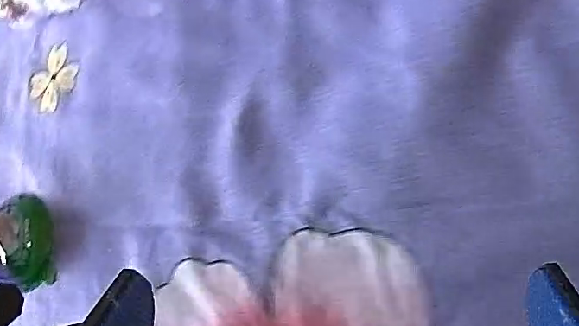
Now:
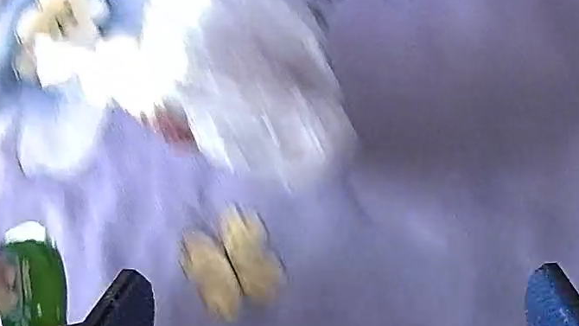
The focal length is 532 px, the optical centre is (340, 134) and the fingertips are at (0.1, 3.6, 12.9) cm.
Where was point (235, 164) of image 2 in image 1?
[42, 8]
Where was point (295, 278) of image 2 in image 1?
[84, 66]
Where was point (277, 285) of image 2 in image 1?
[74, 74]
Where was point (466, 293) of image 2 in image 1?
[177, 30]
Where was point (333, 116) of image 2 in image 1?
out of view
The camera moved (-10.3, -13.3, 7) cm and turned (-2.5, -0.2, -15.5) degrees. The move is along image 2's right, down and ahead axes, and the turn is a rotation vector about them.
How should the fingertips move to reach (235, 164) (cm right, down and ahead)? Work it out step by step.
In image 1: (42, 8)
Lens distortion: too large to triangulate
Estimated depth ≈ 17.7 cm
Right of the camera = (x - centre x) * depth / focal length = (235 - 340) * 17.7 / 532 = -3.5 cm
Down from the camera = (y - centre y) * depth / focal length = (164 - 134) * 17.7 / 532 = 1.0 cm
From the fingertips = (right, down, depth) - fingertips = (-3.5, 1.0, 17.7) - (0.1, 3.6, 12.9) = (-3.6, -2.6, 4.8) cm
Between the fingers? no
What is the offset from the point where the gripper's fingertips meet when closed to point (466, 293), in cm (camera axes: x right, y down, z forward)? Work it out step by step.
In image 1: (177, 30)
Lens distortion: small
With the camera's turn undone = (177, 30) rotated by (2.5, 0.2, 15.5) degrees = (214, -34)
Disparity in y = -34 - 293 = -327 px
Pixels from centre = -34 - 134 = -168 px
Depth = (focal length * move down - pixels from centre * move ahead) / disparity = (532 * (-13.3) - (-168) * 7) / (-327) = (-7075.6 - (-1176)) / (-327) = -5899.6 / (-327) = 18.0 cm
Right of the camera ≈ 4.5 cm
Down from the camera ≈ 5.7 cm
From the fingertips = (right, down, depth) - fingertips = (4.5, 5.7, 18.0) - (0.1, 3.6, 12.9) = (4.4, 2.1, 5.1) cm
Between the fingers? no
